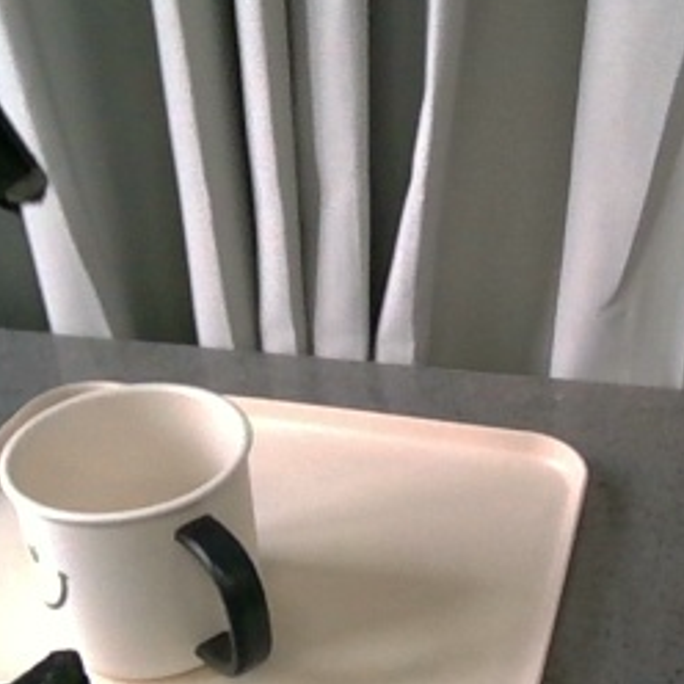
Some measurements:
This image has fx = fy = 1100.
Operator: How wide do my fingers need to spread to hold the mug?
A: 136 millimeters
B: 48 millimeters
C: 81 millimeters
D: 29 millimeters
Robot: C
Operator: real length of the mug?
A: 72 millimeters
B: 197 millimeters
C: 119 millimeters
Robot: C
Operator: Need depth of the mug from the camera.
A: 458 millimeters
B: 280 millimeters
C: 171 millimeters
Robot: A
